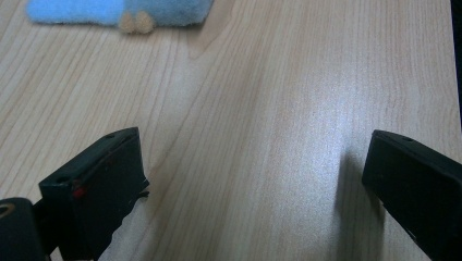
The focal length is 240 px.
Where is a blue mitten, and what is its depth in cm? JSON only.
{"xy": [136, 14], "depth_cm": 12.5}
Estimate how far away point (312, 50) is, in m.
0.12
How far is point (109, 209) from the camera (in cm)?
7.0
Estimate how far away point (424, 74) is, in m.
0.11
